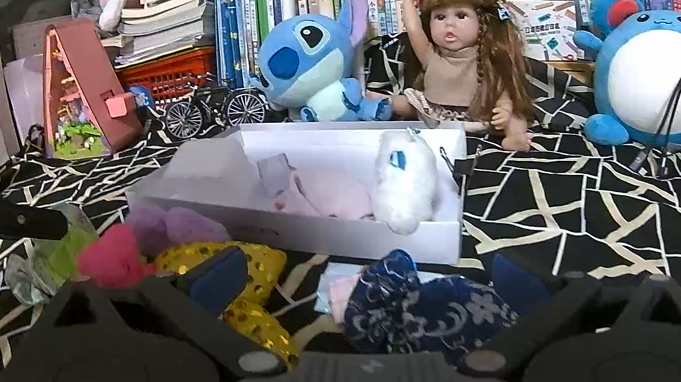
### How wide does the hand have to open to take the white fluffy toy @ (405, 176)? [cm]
4.3 cm

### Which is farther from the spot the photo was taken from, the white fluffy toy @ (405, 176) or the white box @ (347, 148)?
the white box

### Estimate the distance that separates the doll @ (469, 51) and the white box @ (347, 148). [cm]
20.2 cm

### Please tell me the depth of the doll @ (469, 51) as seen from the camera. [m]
0.484 m

